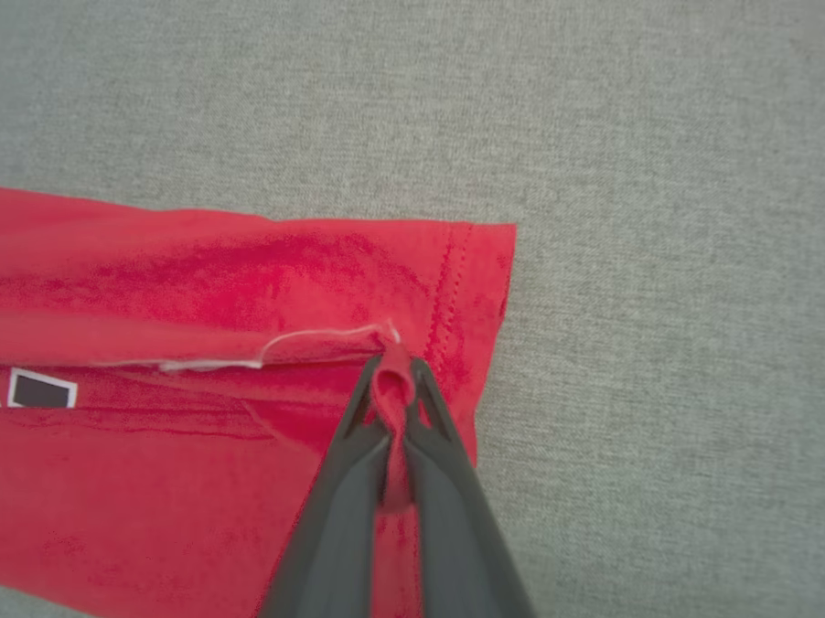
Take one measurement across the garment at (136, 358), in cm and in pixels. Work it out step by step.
Physical size: about 13.9 cm
Opposite edges: (110, 617), (152, 211)
Size in the image = sqrt((152 - 110)^2 + (617 - 211)^2) = 408 px
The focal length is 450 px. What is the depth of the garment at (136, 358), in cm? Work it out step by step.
Distance = focal length * physical size / size in the image = 450 * 13.9 / 408 = 15.3 cm
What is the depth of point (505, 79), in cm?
15.9
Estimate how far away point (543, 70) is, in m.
0.159
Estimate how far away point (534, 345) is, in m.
0.140
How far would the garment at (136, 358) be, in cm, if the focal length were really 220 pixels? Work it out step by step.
Distance = focal length * physical size / size in the image = 220 * 13.9 / 408 = 7.5 cm
